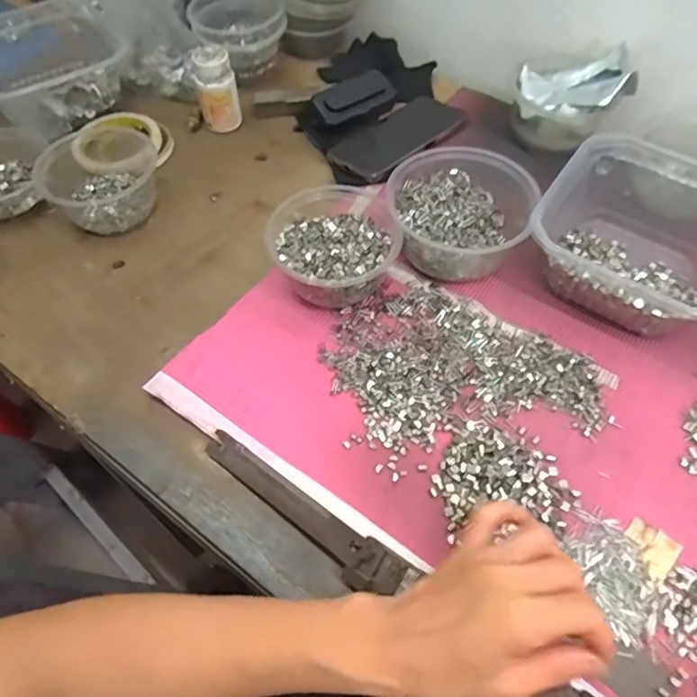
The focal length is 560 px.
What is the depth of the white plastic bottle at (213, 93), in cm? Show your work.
Edges: (203, 45), (229, 132)
Real size: about 10.5 cm
Size in the image = sqrt((229 - 203)^2 + (132 - 45)^2) = 91 px
Distance = focal length * real size / size in the image = 560 * 10.5 / 91 = 64.6 cm
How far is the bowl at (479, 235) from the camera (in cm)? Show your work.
Edges: (385, 195), (541, 195)
Real size: about 14.7 cm
Size in the image = 541 - 385 = 156 px
Distance = focal length * real size / size in the image = 560 * 14.7 / 156 = 52.8 cm
